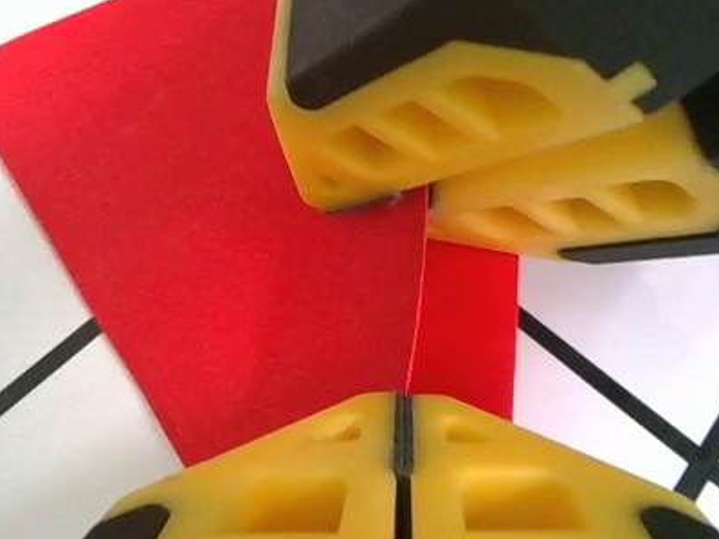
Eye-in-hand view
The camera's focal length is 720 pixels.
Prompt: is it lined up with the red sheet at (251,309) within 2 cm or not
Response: No

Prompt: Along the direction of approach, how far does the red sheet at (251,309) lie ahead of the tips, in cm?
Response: 4.1 cm

